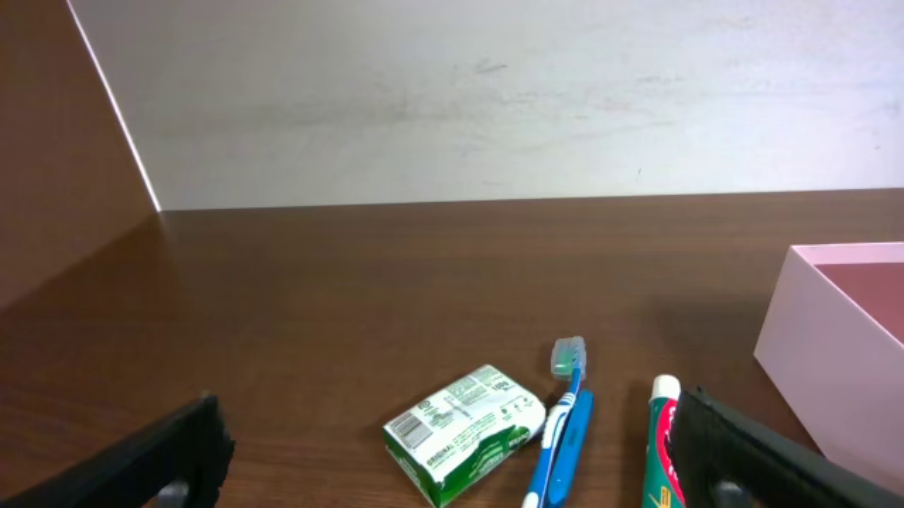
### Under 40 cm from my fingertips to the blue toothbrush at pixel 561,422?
yes

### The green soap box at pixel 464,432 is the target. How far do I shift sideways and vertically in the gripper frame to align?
right: 0.6 cm; down: 13.1 cm

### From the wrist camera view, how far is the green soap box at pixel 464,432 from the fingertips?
approx. 17.6 cm

